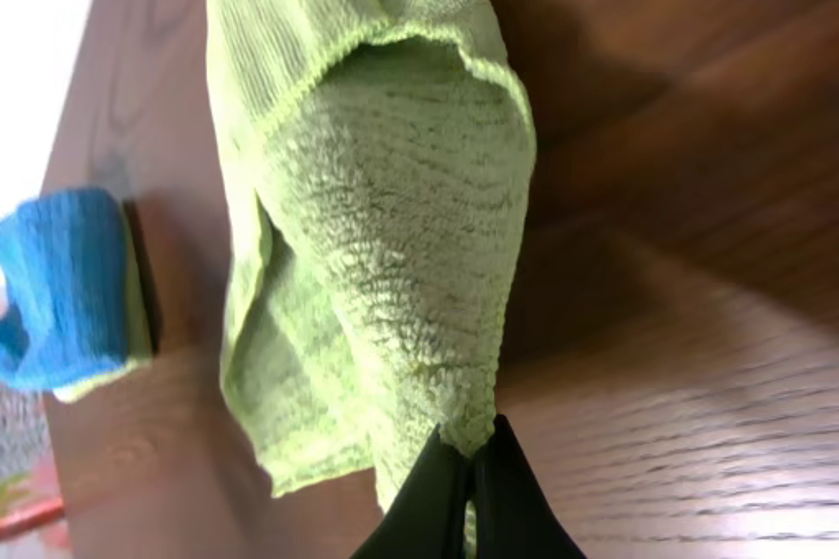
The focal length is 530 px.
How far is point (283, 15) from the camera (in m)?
0.145
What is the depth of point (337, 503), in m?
0.246
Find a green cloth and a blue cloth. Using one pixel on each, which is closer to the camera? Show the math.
Green cloth: at (368, 101), depth ≈ 11.9 cm
Blue cloth: at (55, 344), depth ≈ 36.8 cm
Depths: 11.9 < 36.8
Answer: green cloth
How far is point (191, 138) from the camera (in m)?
0.320
